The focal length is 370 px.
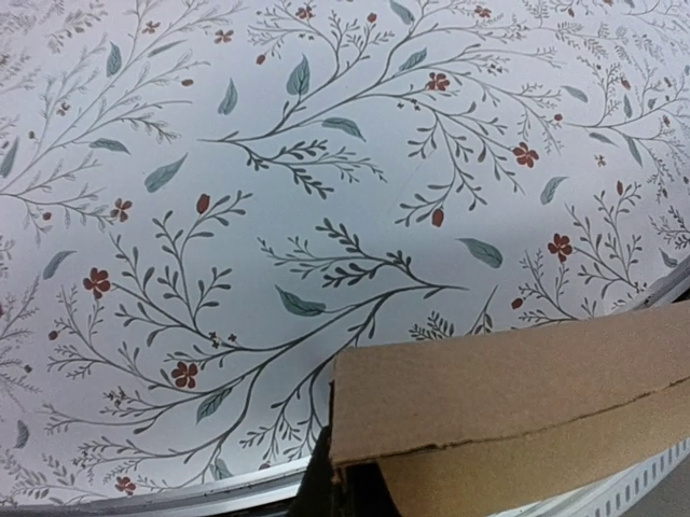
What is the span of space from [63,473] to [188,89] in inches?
10.64

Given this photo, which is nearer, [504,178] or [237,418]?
[237,418]

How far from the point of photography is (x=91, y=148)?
19.6cm

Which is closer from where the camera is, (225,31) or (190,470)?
(190,470)

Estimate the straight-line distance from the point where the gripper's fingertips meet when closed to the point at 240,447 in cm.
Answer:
11.8

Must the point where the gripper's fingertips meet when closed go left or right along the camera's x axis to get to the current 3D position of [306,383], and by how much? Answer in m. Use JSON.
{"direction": "left", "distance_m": 0.019}

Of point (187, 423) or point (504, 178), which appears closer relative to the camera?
point (187, 423)

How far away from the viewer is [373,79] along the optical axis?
0.694 feet

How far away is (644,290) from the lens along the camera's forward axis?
207 millimetres

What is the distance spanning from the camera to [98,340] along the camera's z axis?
7.16 inches

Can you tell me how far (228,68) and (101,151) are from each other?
0.10 metres

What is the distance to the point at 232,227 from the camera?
19.5 cm

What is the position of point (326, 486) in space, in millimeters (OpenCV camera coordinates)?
(-3, 48, 66)

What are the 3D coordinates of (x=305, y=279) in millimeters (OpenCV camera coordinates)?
(-19, 14, 194)

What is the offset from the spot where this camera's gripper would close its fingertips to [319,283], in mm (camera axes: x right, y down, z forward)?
(-12, -36, 102)

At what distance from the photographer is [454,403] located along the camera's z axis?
0.08 metres

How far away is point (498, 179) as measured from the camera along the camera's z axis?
208 mm

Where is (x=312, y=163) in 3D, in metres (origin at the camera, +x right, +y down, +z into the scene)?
(-0.017, -0.051, 0.202)

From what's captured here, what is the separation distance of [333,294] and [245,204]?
0.07 m

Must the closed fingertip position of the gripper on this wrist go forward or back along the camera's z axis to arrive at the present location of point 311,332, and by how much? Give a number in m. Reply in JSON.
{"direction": "forward", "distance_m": 0.098}

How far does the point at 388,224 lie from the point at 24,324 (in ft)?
0.81

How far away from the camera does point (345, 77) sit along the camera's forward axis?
0.691 ft

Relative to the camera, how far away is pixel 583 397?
7.7 centimetres

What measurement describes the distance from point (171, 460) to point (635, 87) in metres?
0.45

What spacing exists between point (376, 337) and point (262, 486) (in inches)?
4.32
